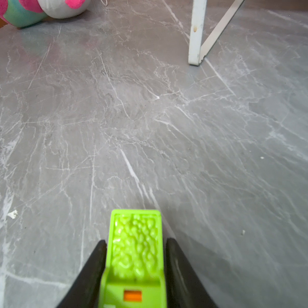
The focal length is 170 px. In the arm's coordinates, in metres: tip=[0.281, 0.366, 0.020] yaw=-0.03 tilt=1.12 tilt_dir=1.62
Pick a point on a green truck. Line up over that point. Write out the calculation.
Green truck: at (135, 253)
Where the gripper would land: (138, 249)
Offset right in the picture ≈ 0.002 m
Offset up in the picture ≈ -0.005 m
Picture right, in the arm's axes = (cos(yaw), sin(yaw)) = (cos(-0.03), sin(-0.03)) = (1.000, -0.030)
Picture up, in the arm's axes = (-sin(yaw), cos(yaw)) = (0.030, 1.000)
Move = offset right × picture right + offset up × picture up = 0.002 × (1.000, -0.030) + (-0.005) × (0.030, 1.000) = (0.002, -0.005) m
Goal = tip + move = (0.281, 0.366) + (0.002, -0.005) = (0.283, 0.361) m
Length of the move = √(0.002² + (-0.005)²) = 0.005 m
Already lined up (within 0.02 m)? 0.005 < 0.02, so yes
